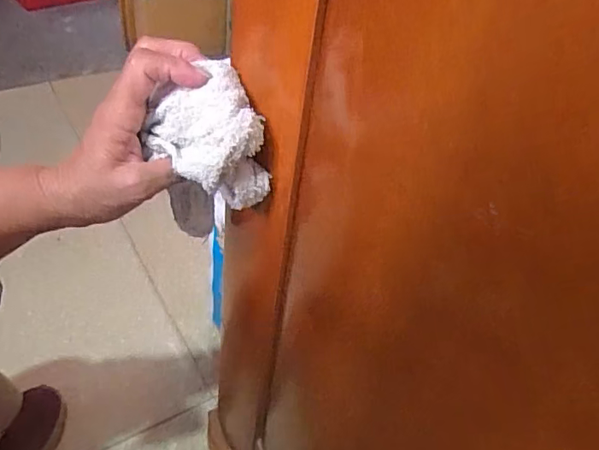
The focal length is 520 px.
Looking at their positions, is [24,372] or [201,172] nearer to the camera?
[201,172]

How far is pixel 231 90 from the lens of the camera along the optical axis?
31.4 centimetres

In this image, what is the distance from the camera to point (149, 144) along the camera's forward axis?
1.098 ft

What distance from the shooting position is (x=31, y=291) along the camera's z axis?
2.879ft

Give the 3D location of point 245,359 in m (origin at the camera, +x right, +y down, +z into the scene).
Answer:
(-0.086, 0.211, 0.820)

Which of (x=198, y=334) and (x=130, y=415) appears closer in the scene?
(x=130, y=415)

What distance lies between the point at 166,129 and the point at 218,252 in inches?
16.66

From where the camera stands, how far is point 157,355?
813mm

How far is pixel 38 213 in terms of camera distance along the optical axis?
327 millimetres

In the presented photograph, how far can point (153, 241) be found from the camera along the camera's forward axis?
0.988 m

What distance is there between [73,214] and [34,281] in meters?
0.658

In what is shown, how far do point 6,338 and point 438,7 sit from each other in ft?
2.544

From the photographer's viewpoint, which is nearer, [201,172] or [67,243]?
[201,172]

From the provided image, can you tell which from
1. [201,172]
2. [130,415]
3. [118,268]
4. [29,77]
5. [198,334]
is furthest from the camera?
[29,77]

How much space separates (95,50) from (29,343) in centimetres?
117.5

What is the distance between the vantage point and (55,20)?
162.6 centimetres

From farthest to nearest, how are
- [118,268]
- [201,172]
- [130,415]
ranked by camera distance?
[118,268]
[130,415]
[201,172]

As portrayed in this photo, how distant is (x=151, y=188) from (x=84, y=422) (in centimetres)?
53.0

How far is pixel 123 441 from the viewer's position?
28.05 inches

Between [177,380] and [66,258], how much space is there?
34.4 centimetres

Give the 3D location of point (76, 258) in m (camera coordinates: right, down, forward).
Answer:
(-0.416, 0.063, 0.952)

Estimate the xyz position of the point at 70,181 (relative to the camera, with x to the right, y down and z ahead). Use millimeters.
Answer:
(-147, -28, 328)

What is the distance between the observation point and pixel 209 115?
1.020ft
